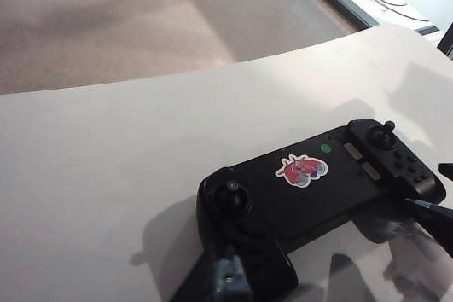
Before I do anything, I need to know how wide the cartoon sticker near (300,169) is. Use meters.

My estimate is 0.035 m.

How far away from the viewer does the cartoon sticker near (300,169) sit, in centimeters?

It's roughly 35.3 cm from the lens.

